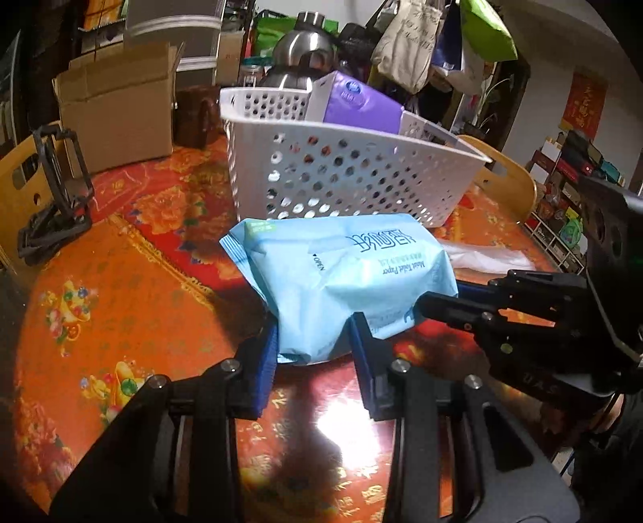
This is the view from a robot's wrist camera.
- Depth of point x=500, y=194 from the viewer in metres? Number only.
= 0.681
- what is distance of the steel kettle to the camera
Measure in metres. Number only. Write "n/a" for anything that's not in the picture.
= 0.333
- What's the distance from my viewpoint to the white perforated basket near x=342, y=177 in metres? Number only. Write "n/a" for anything that's not in the picture.
= 0.192
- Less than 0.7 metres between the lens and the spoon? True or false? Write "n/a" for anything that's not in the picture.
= n/a
- Length of the straight line joining point x=181, y=335 and the purple soft pack near x=358, y=105 in metres? Number only. Write "n/a" for anything that's not in the picture.
= 0.314
